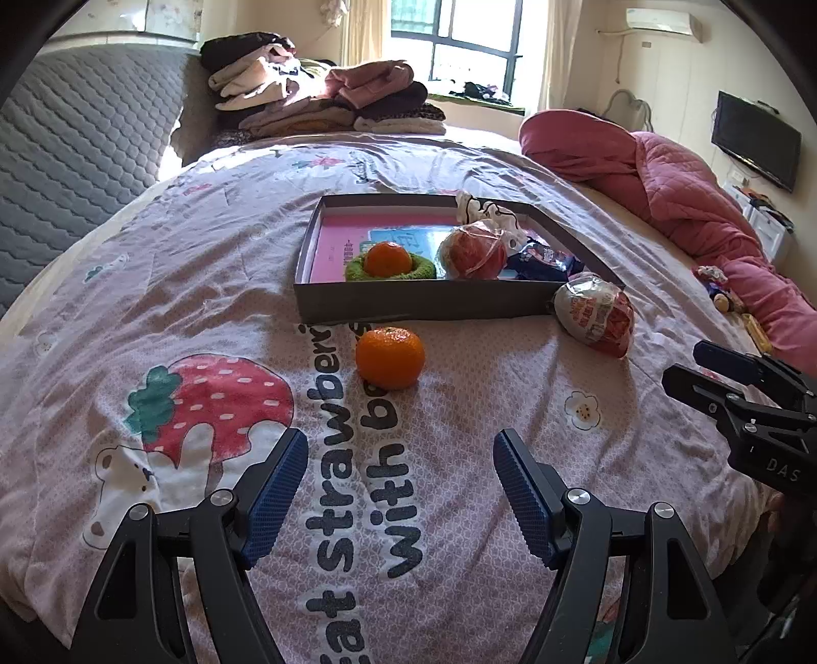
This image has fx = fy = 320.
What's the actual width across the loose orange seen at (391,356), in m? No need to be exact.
Approximately 0.04m
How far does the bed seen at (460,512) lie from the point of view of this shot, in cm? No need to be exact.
Approximately 14cm
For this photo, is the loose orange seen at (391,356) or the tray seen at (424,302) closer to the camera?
The loose orange
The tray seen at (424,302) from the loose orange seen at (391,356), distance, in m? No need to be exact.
Approximately 0.07m
